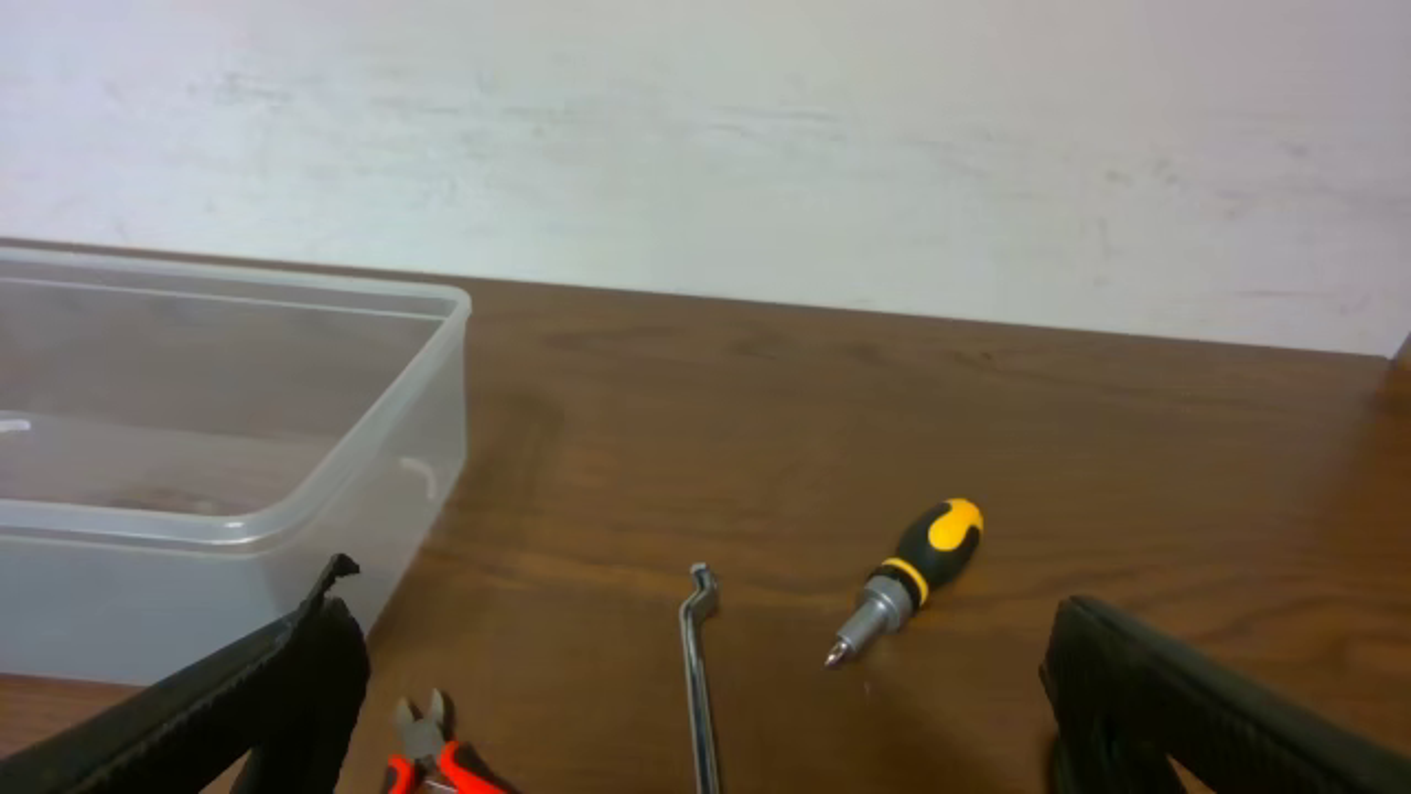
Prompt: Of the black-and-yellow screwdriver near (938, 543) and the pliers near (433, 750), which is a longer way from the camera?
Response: black-and-yellow screwdriver

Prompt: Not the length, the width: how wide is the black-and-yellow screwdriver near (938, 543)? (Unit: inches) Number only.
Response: 1.0

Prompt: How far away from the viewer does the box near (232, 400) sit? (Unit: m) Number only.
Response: 0.364

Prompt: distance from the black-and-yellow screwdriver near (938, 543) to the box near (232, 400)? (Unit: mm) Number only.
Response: 357

